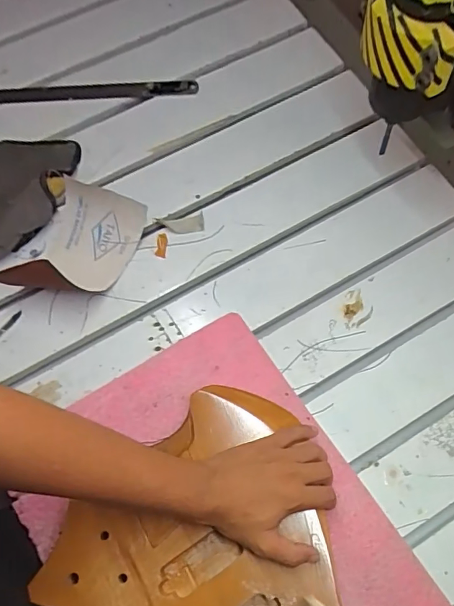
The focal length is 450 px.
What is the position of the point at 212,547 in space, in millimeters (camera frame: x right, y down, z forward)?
(-15, 258, 428)

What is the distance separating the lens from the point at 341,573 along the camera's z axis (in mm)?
419

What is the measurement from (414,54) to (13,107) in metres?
0.584

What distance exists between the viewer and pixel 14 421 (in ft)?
1.014

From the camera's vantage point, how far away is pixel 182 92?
78.5 cm

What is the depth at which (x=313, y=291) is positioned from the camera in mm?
603

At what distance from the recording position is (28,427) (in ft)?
1.032

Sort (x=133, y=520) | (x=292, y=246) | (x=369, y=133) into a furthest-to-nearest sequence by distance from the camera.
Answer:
1. (x=369, y=133)
2. (x=292, y=246)
3. (x=133, y=520)

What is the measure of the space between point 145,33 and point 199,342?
526 millimetres

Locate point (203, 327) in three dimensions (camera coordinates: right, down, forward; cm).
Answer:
(-2.5, 4.2, 58.8)

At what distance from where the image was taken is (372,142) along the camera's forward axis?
714 millimetres

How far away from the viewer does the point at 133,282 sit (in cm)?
63.0

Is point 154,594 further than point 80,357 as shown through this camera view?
No

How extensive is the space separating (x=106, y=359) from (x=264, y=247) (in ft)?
0.844

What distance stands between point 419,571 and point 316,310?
0.340 meters

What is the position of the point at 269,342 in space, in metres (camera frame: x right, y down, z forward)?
(0.058, 0.059, 0.572)

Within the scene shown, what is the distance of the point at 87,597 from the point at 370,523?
302 mm

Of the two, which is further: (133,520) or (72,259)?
(72,259)

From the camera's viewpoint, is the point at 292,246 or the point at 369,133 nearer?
the point at 292,246

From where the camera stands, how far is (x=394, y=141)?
68.4cm

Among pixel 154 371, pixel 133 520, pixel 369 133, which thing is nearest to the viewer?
pixel 133 520

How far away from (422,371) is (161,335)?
0.332 meters

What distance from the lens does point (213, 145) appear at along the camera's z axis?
736 mm
